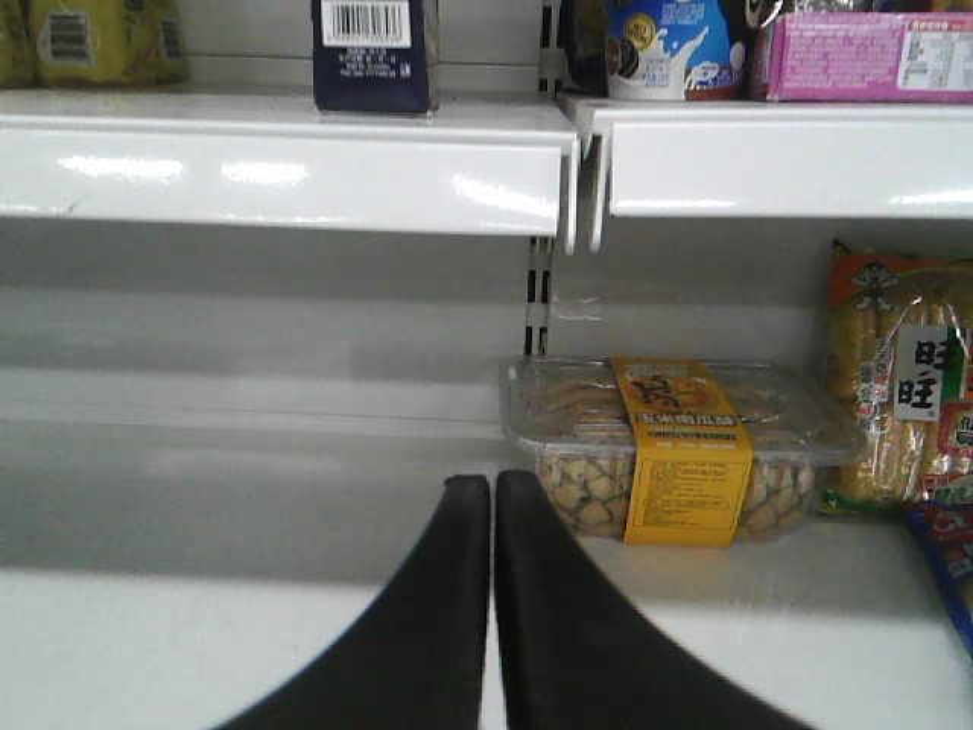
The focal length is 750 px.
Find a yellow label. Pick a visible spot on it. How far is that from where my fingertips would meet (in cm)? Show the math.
Where the fingertips would meet: at (491, 529), depth ≈ 12.0 cm
Yellow label: at (677, 447), depth ≈ 48.3 cm
Ahead = object depth − fingertip depth = 48.3 − 12.0 = 36.3 cm
Right of the fingertips ≈ 11.9 cm
Down from the fingertips ≈ 3.8 cm
Straight-line distance = √(ahead² + right² + down²) = √(36.3² + 11.9² + 3.8²) = 38.4 cm
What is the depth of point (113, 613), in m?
0.476
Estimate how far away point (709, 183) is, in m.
0.232
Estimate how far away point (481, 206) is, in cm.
25.5
